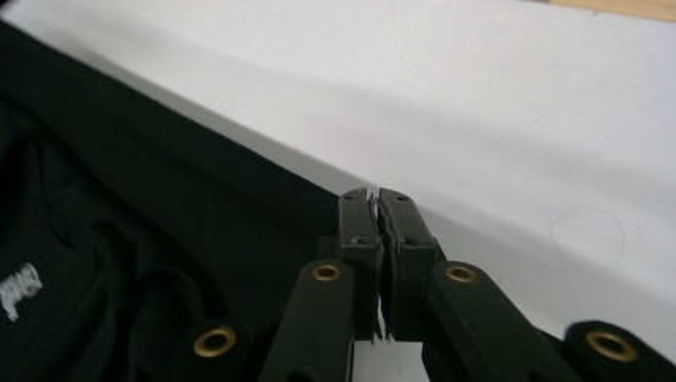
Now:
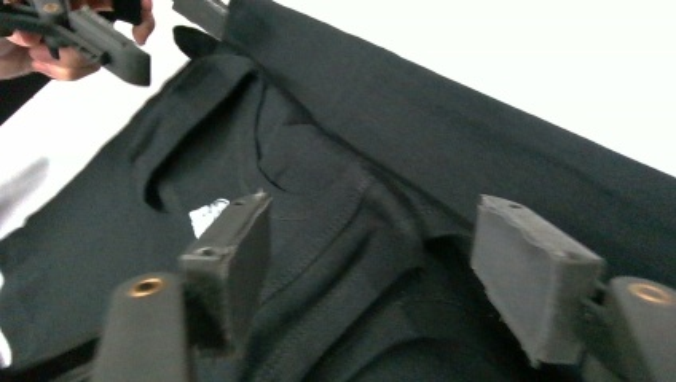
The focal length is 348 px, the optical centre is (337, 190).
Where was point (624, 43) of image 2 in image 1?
[374, 37]
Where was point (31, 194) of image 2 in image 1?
out of view
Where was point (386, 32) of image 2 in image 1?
[231, 45]
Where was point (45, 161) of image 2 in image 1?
out of view
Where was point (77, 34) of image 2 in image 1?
out of view
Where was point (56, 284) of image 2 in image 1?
out of view
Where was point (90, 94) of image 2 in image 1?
out of view
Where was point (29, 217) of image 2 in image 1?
out of view
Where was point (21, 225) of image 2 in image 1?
out of view
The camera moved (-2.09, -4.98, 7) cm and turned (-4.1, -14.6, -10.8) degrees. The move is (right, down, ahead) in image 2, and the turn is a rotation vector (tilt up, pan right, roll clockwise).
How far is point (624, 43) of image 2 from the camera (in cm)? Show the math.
In image 1: (374, 37)
Lens distortion: small
With the camera's turn undone = (374, 37) rotated by (4.1, 14.6, 10.8) degrees = (506, 13)
Disparity in x = 506 - 624 = -118 px
Pixels from centre = 506 - 337 = 169 px
Depth = (focal length * move right - pixels from centre * move ahead) / disparity = (348 * (-2.09) - 169 * 7) / (-118) = (-727.32 - 1183) / (-118) = -1910.32 / (-118) = 16.2 cm
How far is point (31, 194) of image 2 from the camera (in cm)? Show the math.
In image 1: out of view, so can't triangulate
Depth by eye: about 32.0 cm
